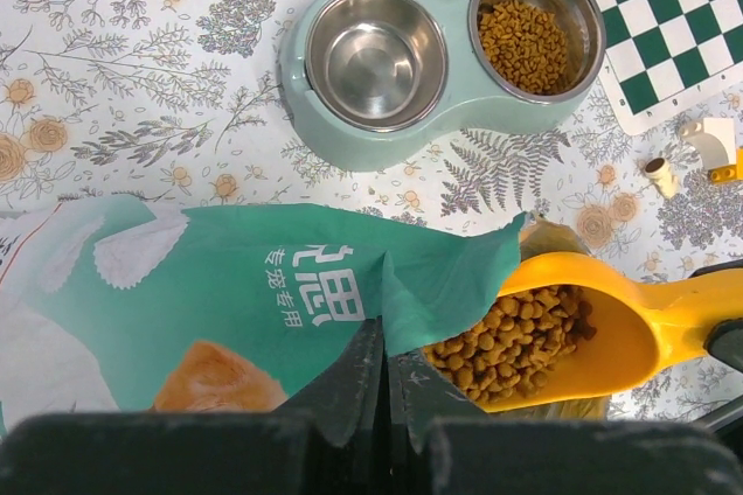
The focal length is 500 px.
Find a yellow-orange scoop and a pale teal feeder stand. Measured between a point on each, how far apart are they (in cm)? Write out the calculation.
Yellow-orange scoop: at (653, 320), depth: about 16.4 cm
Pale teal feeder stand: at (391, 81), depth: about 44.9 cm
Gap across the image: about 20.2 cm
Depth gap = 44.9 - 16.4 = 28.5 cm
Distance = sqrt(gap across the image^2 + depth gap^2) = sqrt(20.2^2 + 28.5^2) = 34.9 cm
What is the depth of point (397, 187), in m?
0.467
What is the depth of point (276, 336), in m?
0.165
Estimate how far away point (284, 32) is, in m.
0.447
